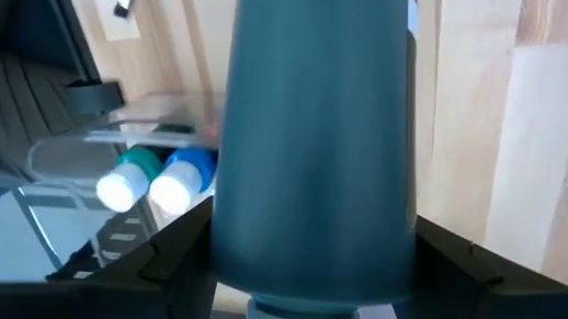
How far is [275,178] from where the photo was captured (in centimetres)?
7.5

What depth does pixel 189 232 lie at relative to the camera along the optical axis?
78 millimetres

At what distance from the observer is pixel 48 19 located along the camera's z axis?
656mm

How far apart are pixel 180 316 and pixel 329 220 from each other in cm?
3.4

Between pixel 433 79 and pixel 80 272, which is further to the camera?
pixel 80 272

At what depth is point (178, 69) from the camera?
0.287m

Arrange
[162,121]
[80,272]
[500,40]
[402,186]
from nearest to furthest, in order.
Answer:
[402,186] < [500,40] < [162,121] < [80,272]

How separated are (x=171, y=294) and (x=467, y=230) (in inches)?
11.85

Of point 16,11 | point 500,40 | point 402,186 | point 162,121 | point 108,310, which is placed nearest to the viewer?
point 108,310

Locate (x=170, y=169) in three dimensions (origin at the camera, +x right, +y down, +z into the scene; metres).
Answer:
(-0.072, 0.006, 0.221)

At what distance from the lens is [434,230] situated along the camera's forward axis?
8.4cm

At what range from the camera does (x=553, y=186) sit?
271 millimetres

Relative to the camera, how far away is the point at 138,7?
26.7 centimetres

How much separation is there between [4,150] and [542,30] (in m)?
0.801

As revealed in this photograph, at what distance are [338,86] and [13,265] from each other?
2.773 m

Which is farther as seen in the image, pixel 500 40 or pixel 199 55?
pixel 199 55

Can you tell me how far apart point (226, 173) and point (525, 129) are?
0.251 meters

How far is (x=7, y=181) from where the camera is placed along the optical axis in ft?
2.223

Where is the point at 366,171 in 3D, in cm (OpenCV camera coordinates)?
(1.7, 0.2, 7.5)

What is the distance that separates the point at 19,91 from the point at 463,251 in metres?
0.789

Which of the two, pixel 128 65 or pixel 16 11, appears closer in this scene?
pixel 128 65

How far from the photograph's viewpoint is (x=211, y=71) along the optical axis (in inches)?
11.10

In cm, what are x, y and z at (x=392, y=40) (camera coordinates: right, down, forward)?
(2.4, -2.7, 8.0)
